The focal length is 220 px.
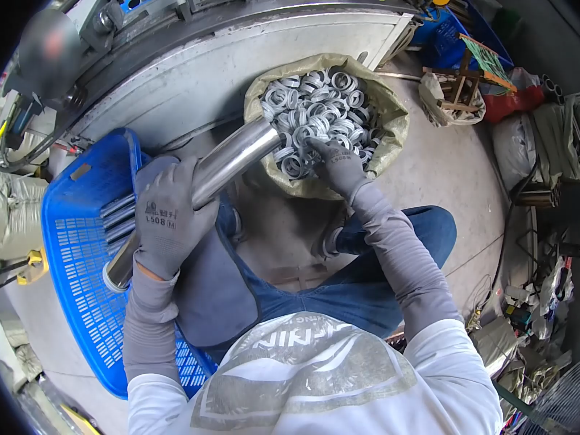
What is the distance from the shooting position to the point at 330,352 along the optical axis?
0.252 meters

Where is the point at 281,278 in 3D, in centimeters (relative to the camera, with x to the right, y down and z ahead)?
(-3.2, 22.9, 82.6)

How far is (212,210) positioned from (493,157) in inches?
59.71

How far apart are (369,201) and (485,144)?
3.924 ft

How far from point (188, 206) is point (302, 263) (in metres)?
0.649

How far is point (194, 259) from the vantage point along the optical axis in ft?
1.112

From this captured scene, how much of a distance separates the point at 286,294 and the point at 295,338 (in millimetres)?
160

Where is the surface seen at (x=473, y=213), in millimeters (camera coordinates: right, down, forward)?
(984, -35, 903)

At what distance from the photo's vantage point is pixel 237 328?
1.201ft

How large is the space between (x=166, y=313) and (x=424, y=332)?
14.58 inches

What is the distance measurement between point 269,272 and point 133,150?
2.081ft

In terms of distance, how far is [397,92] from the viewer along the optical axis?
0.881 meters

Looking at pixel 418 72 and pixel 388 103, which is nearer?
pixel 388 103

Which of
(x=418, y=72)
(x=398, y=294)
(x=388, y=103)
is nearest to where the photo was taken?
(x=398, y=294)

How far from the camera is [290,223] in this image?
834mm

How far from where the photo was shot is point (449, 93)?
0.744m

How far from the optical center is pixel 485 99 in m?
0.769

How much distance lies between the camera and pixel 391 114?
0.555 meters

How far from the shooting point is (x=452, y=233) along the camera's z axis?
400 mm

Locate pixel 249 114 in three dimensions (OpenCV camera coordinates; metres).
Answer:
(-0.102, -0.252, 0.499)

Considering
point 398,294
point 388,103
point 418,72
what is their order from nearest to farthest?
1. point 398,294
2. point 388,103
3. point 418,72
